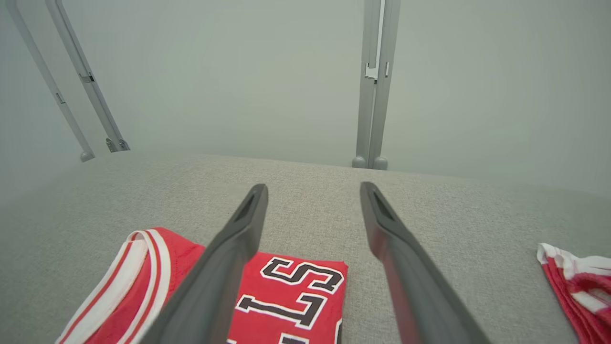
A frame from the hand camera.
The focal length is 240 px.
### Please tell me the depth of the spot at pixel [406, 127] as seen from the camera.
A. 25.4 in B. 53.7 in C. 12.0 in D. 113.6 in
A. 25.4 in

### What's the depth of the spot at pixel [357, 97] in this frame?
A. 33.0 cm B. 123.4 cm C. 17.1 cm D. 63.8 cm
D. 63.8 cm

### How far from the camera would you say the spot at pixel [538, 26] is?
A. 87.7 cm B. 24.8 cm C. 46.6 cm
C. 46.6 cm

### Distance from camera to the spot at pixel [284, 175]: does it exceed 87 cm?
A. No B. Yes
A. No

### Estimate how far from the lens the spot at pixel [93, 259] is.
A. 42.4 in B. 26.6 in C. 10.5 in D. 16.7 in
C. 10.5 in

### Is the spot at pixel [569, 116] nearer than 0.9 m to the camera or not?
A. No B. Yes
B. Yes

